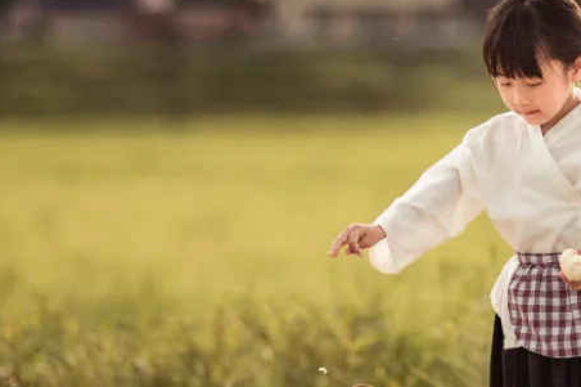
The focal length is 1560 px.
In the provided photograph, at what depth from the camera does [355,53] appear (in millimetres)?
40834

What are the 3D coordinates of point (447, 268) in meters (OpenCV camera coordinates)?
(0.78, 0.37, 7.69)

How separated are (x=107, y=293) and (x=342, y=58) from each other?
28926mm

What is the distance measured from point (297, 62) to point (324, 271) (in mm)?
25654

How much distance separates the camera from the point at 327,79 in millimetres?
40265

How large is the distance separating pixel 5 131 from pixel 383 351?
1175 inches

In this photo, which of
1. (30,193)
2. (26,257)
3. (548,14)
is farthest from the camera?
(30,193)

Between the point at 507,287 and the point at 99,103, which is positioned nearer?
the point at 507,287

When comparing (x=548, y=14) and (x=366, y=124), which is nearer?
(x=548, y=14)

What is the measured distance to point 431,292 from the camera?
11874 millimetres

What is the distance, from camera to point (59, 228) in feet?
66.2

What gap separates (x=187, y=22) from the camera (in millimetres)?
41310

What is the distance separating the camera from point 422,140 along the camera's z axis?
33918 millimetres

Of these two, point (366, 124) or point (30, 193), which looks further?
point (366, 124)

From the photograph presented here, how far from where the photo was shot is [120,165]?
1152 inches

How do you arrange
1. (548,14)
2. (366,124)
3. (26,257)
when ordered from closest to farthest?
(548,14) < (26,257) < (366,124)

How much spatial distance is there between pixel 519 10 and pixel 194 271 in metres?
11.6

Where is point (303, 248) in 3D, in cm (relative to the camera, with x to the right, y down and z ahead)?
(15, 63, 1775)

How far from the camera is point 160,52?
39.9 meters

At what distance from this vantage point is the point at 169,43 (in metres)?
40.7

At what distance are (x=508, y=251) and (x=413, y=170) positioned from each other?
14705 millimetres

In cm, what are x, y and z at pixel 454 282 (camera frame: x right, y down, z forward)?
(124, 67, 1179)

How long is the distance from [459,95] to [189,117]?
6.97 m
